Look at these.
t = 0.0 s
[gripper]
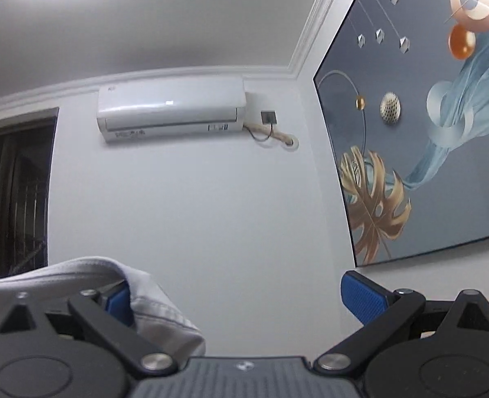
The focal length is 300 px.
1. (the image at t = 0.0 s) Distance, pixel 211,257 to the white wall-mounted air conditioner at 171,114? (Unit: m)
0.76
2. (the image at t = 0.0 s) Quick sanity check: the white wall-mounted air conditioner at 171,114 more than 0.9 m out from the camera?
yep
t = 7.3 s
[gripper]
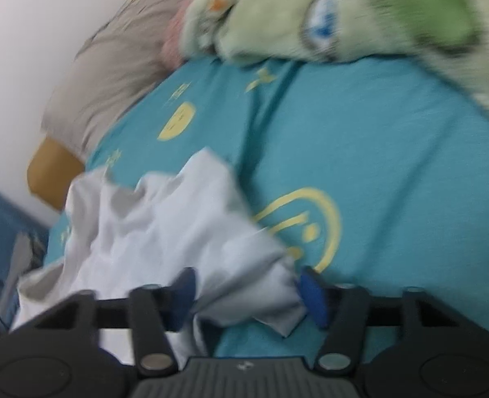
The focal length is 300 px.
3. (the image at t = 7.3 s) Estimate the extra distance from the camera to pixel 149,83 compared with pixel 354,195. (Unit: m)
0.52
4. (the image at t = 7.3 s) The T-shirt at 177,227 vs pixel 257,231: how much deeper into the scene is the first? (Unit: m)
0.03
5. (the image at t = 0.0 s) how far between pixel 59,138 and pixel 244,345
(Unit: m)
1.57
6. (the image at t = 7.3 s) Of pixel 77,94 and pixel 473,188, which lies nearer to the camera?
pixel 473,188
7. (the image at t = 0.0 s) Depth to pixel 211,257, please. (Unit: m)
1.52
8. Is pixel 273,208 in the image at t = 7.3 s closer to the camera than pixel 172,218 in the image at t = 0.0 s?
yep
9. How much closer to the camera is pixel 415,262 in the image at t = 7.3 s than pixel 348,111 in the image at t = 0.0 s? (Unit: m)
1.12
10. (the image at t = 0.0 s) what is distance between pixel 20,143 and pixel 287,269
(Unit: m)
1.86
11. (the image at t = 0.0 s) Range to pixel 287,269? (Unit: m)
1.54
